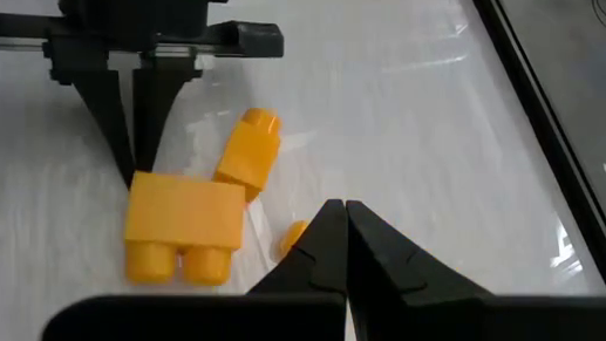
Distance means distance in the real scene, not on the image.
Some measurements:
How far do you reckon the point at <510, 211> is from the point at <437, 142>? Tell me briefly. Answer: roughly 9.0 cm
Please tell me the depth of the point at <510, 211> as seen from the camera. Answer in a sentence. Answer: The point at <510, 211> sits about 33.7 cm away.
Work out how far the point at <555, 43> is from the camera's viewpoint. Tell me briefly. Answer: Estimated at 189.4 cm.
